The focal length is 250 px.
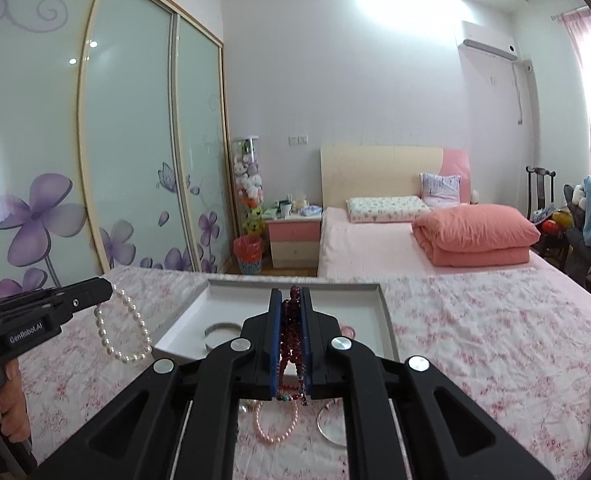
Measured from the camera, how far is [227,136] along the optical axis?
2.238 meters

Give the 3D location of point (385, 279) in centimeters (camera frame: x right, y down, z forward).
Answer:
(18.6, 8.2, 49.4)

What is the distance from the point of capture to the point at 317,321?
0.093 meters

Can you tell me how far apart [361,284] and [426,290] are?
0.140 meters

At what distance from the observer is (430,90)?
1.836m

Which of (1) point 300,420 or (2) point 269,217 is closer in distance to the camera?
(1) point 300,420

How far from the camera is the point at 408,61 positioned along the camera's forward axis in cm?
177.0

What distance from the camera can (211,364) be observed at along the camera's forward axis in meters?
0.065

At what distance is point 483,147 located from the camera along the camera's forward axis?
6.277 ft

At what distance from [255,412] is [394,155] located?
2.262m

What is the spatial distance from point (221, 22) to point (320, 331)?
2.963 m

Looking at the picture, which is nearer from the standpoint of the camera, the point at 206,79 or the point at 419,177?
the point at 206,79

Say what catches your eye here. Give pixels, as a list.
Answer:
- pink pearl bracelet (277,426)
- silver bangle (332,424)
- dark red bead strand (291,334)

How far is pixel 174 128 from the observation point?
4.635ft

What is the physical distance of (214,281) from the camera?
47.0 centimetres

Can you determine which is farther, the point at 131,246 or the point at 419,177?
the point at 419,177

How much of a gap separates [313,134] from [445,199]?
134.0cm

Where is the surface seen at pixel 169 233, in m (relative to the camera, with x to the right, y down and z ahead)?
(-0.808, -0.039, 1.463)
